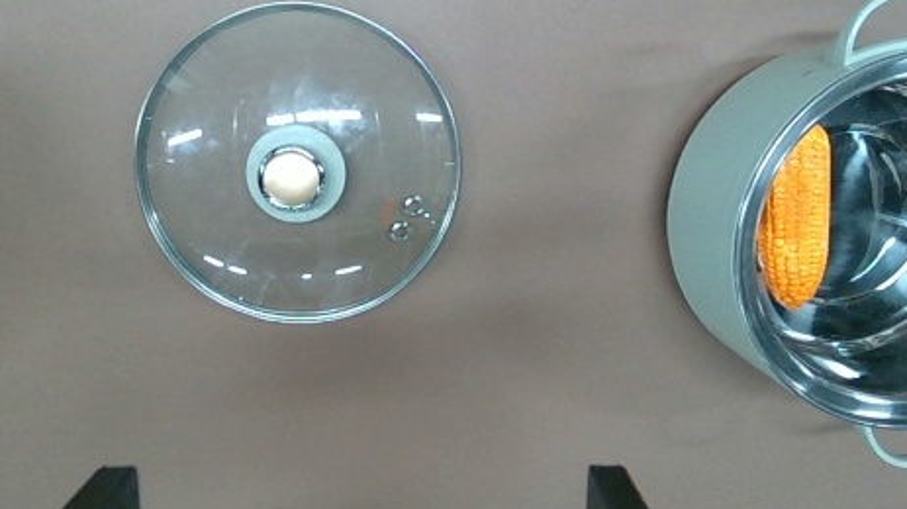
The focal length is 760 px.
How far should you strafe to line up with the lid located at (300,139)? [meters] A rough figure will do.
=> left 0.07 meters
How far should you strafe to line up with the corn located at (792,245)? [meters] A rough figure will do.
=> right 0.26 meters
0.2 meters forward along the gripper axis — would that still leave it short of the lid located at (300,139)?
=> yes
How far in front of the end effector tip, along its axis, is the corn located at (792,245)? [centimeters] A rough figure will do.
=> 34 centimeters
